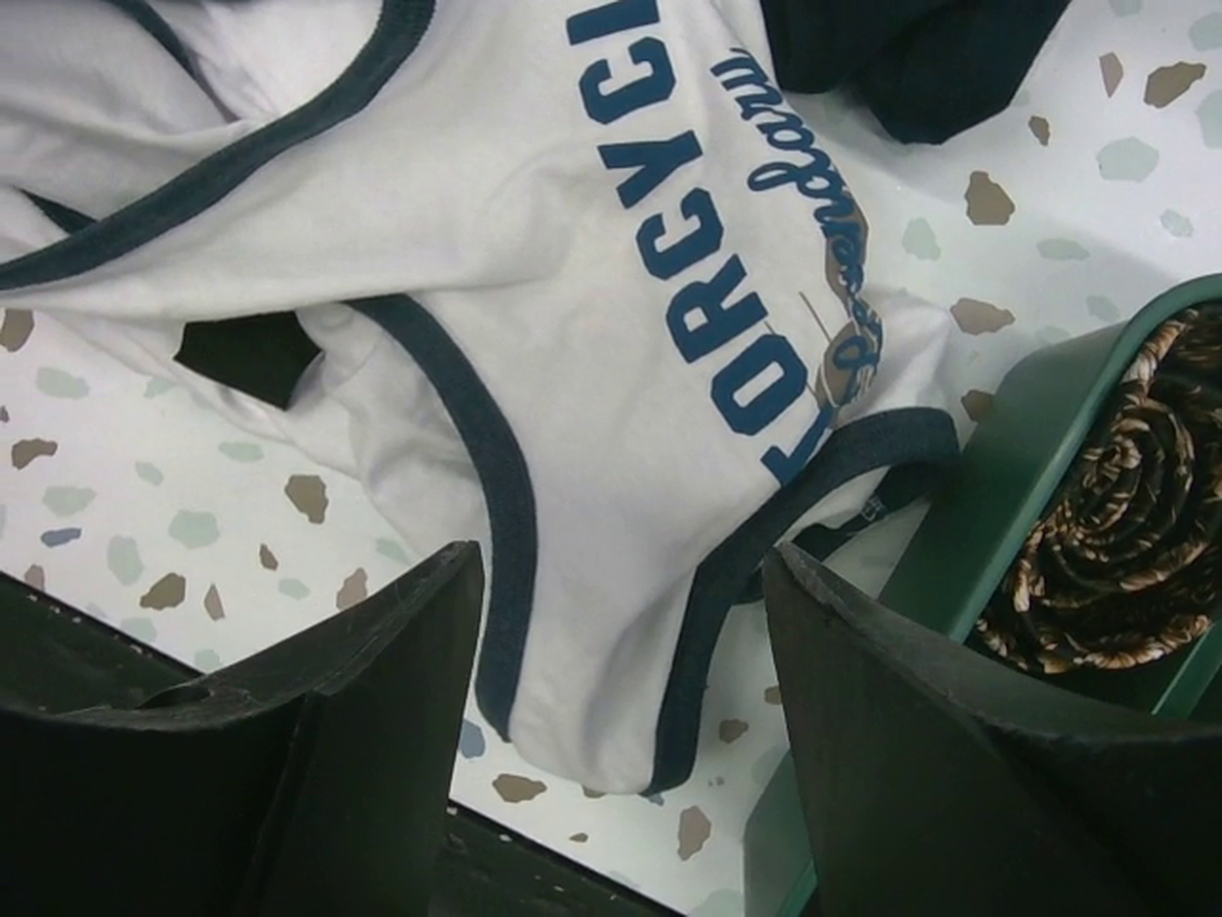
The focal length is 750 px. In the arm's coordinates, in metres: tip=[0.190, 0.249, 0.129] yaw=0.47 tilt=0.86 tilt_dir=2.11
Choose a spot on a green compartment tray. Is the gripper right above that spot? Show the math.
Green compartment tray: at (1020, 449)
Going straight down, the gripper lands at: (642, 528)
Error right in the picture ≈ 0.101 m
Error up in the picture ≈ 0.023 m
Picture right, in the arm's axes = (cos(yaw), sin(yaw)) = (cos(0.47), sin(0.47)) = (0.892, 0.453)
Picture up, in the arm's axes = (-sin(yaw), cos(yaw)) = (-0.453, 0.892)
Move = error right · picture right + error up · picture up = 0.101 · (0.892, 0.453) + 0.023 · (-0.453, 0.892) = (0.080, 0.066) m
New position = tip + move = (0.190, 0.249) + (0.080, 0.066) = (0.270, 0.315) m
Length of the move = √(0.080² + 0.066²) = 0.104 m
Lined up (within 0.02 m)? 0.104 ≥ 0.02, so no
